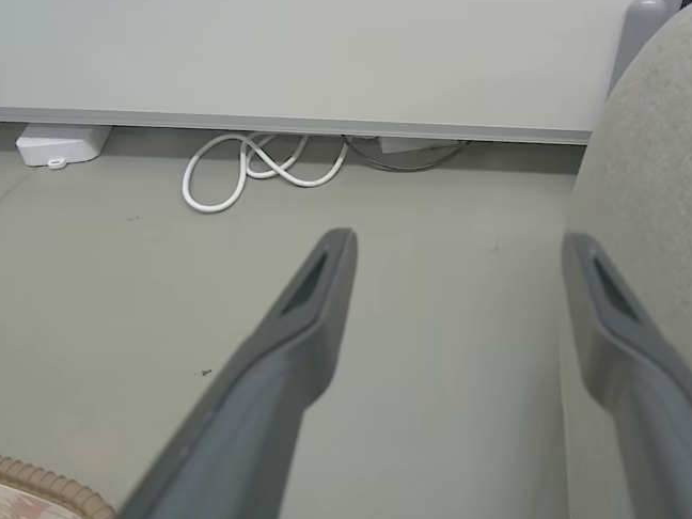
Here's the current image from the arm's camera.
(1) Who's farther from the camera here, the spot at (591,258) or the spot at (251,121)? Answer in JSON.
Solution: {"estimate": "spot at (251,121)"}
